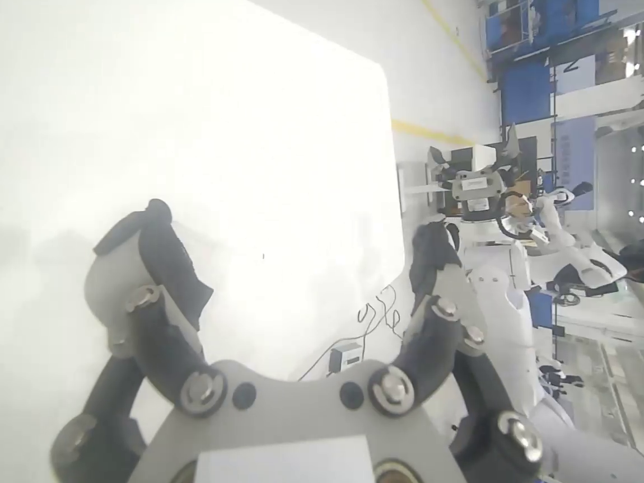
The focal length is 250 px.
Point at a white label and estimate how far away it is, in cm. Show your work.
Pixel: (284, 475)
Endpoints: (193, 475), (373, 475)
Apparent size = 373 − 193 = 180 px
True size ≈ 3.4 cm
Depth = focal length × true size / apparent size = 250 × 3.4 / 180 = 4.7 cm
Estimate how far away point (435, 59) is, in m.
2.924
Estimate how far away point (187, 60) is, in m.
0.316
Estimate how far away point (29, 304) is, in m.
0.213
